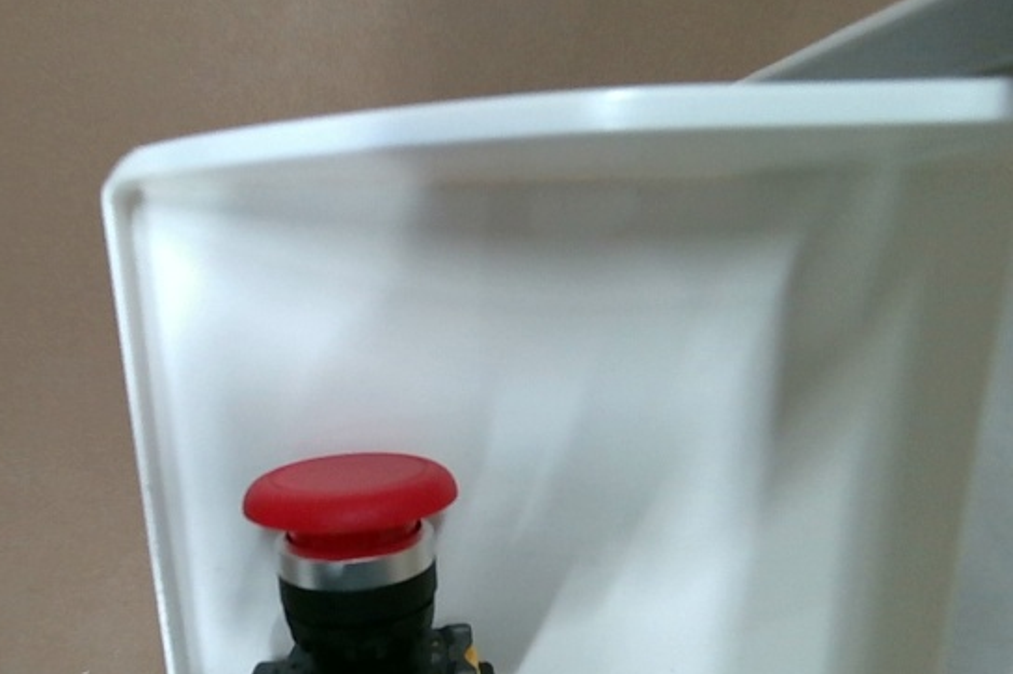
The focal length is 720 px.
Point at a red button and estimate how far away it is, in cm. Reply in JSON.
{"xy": [345, 505], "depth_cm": 13.0}
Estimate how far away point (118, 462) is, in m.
0.307
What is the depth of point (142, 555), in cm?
31.9
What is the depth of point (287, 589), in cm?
13.4
